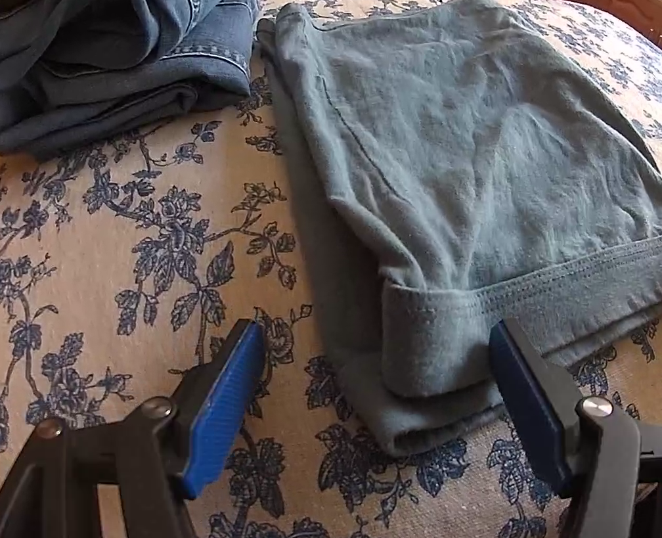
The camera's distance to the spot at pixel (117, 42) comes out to 5.8 in.
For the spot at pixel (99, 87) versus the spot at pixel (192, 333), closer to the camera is the spot at pixel (192, 333).
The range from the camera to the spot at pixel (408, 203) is 5.5 in.
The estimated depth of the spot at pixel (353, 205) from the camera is 5.3 in.
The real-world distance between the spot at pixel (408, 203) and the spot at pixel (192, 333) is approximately 3.5 in.
